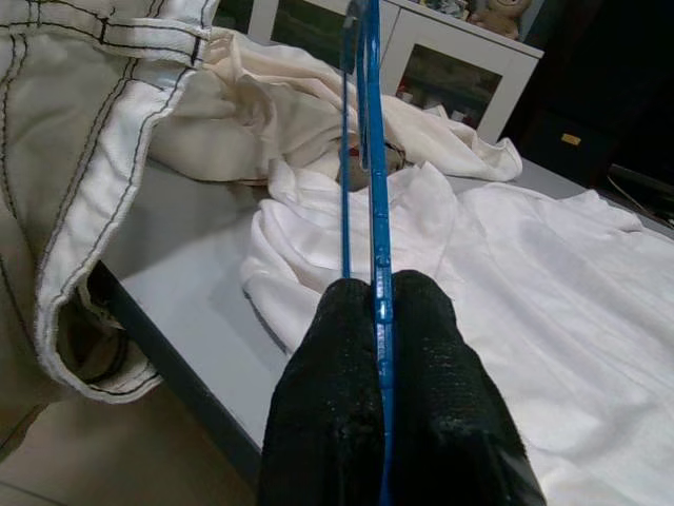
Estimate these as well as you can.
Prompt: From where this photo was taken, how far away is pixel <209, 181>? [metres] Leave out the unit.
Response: 0.264

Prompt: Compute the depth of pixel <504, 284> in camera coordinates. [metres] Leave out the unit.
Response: 0.244

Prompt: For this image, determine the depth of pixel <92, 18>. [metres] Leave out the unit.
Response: 0.156

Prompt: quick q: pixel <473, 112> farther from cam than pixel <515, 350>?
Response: Yes.

